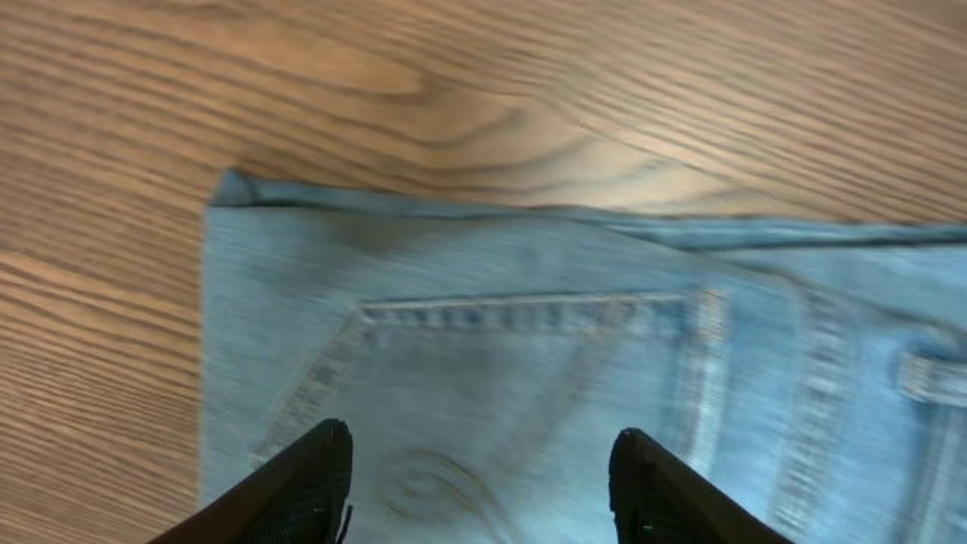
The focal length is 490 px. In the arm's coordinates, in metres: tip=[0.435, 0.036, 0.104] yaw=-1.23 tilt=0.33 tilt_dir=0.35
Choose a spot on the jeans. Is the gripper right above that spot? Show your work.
Jeans: pixel (528, 327)
Spot straight below the gripper: (483, 320)
Gap right in the picture ≈ 0.019 m
Gap up in the picture ≈ -0.003 m
Picture right, in the arm's axes = (cos(yaw), sin(yaw)) = (cos(-1.23), sin(-1.23)) = (0.334, -0.942)
Picture up, in the arm's axes = (-sin(yaw), cos(yaw)) = (0.942, 0.334)
Move = gap right × picture right + gap up × picture up = 0.019 × (0.334, -0.942) + (-0.003) × (0.942, 0.334) = (0.004, -0.019) m
Goal = tip + move = (0.435, 0.036) + (0.004, -0.019) = (0.439, 0.017) m
Distance to move = √(0.004² + (-0.019)²) = 0.019 m
Lined up (within 0.02 m)? 0.019 < 0.02, so yes
